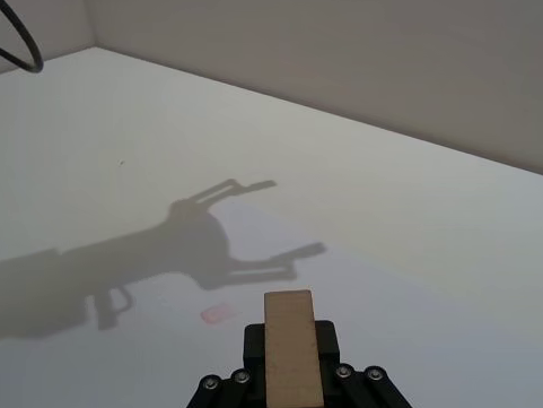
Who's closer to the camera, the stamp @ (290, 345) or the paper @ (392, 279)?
the stamp

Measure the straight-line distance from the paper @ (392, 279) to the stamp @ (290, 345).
5.8 inches

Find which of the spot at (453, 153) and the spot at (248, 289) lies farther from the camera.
the spot at (453, 153)

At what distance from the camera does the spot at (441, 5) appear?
14.2 inches

